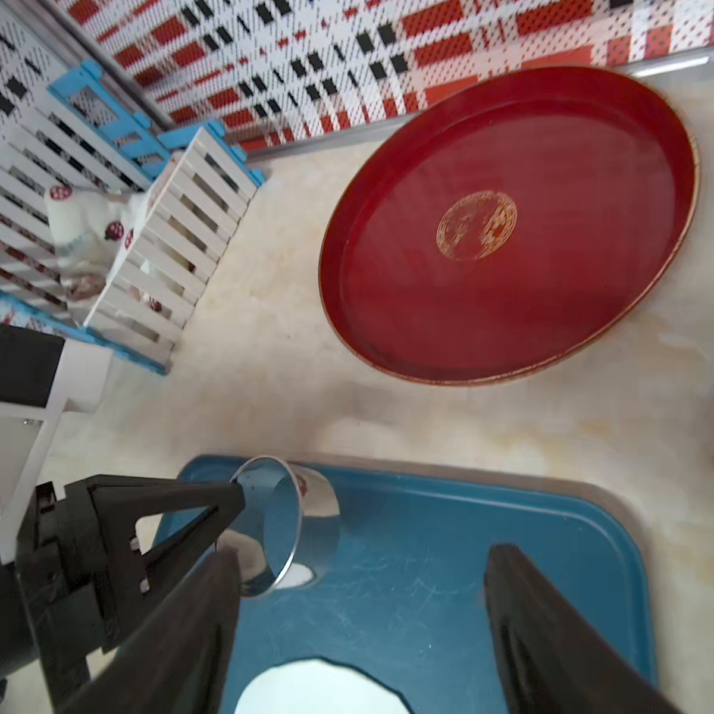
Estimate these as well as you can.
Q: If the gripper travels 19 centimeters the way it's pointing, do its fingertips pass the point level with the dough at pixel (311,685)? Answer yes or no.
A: Yes.
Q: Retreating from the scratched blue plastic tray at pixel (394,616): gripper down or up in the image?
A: Up.
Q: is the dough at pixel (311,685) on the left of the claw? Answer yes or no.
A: Yes.
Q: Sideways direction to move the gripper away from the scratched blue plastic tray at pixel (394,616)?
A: Left.
